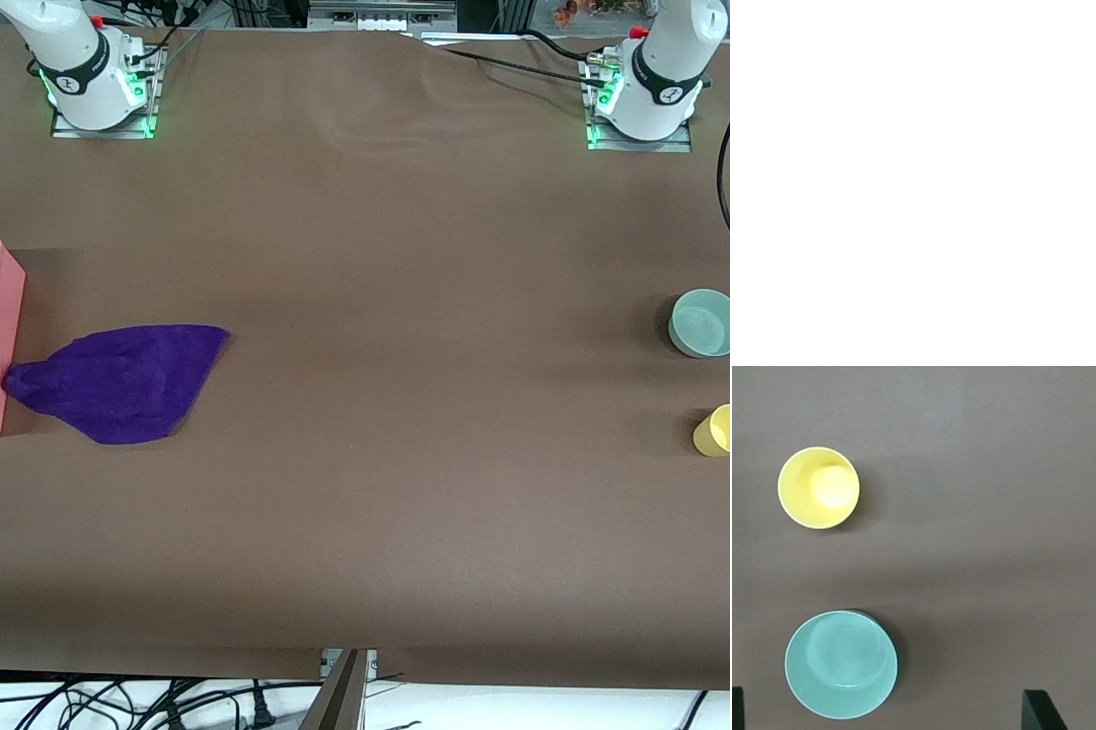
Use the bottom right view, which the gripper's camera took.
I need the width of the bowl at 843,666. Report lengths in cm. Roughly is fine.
roughly 12 cm
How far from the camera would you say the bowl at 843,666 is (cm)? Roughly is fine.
54 cm, roughly.
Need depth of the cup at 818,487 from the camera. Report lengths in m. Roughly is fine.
Somewhere near 0.52 m.
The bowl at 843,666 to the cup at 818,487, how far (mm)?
It comes to 207 mm.
